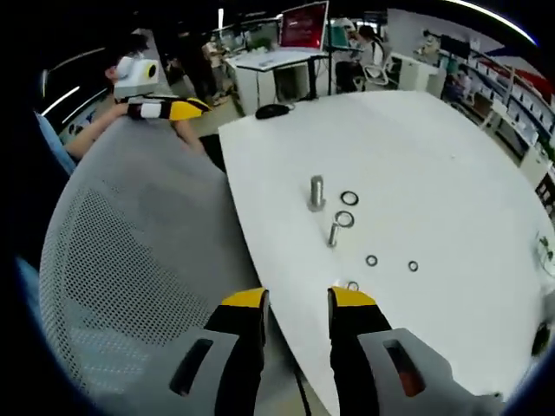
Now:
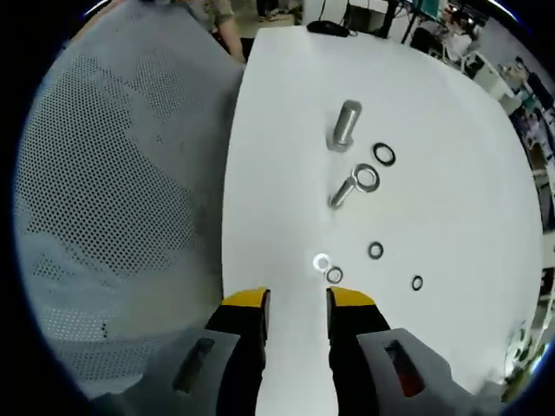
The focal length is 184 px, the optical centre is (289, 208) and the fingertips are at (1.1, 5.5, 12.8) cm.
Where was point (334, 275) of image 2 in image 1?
[352, 287]
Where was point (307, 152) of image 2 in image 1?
[299, 219]
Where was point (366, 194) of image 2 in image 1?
[348, 229]
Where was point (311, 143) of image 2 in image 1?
[299, 212]
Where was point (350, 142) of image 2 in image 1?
[324, 201]
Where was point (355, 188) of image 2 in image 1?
[339, 228]
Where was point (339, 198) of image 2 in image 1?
[332, 239]
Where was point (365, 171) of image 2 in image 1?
[342, 215]
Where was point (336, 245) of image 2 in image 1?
[342, 268]
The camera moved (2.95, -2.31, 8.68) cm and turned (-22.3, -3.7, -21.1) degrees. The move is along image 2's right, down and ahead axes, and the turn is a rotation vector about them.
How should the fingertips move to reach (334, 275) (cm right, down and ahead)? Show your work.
In image 1: (352, 287)
Lens distortion: too large to triangulate
Depth by eye ≈ 17.6 cm
Right of the camera ≈ 4.6 cm
Down from the camera ≈ 6.9 cm
From the fingertips = (right, down, depth) − fingertips = (4.6, 6.9, 17.6) − (1.1, 5.5, 12.8) = (3.5, 1.4, 4.8) cm
Between the fingers? no
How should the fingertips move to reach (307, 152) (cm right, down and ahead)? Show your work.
In image 1: (299, 219)
Lens distortion: small
Corrected for the turn = (299, 219) rotated by (22.3, 3.7, 21.1) degrees = (320, 152)
Disparity in x = 320 − 307 = 13 px
Pixels from centre = 320 − 289 = 31 px
Depth = (focal length × move right − pixels from centre × move ahead) ÷ disparity = (184 × 2.95 − 31 × 8.68) ÷ 13 = (542.8 − 269.08) ÷ 13 = 273.72 ÷ 13 = 21.1 cm
Right of the camera ≈ 2.1 cm
Down from the camera ≈ -6.7 cm
From the fingertips = (right, down, depth) − fingertips = (2.1, -6.7, 21.1) − (1.1, 5.5, 12.8) = (1.0, -12.2, 8.3) cm
Between the fingers? no
